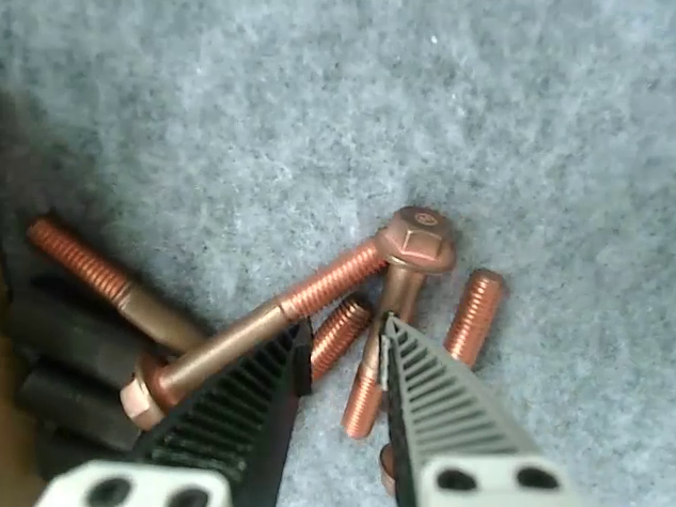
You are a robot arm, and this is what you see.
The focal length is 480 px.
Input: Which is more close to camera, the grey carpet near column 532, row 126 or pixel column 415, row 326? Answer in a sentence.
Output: It's the grey carpet near column 532, row 126.
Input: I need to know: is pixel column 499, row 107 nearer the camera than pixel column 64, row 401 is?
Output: Yes.
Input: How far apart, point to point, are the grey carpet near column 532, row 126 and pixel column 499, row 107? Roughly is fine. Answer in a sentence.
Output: They're about 1 cm apart.
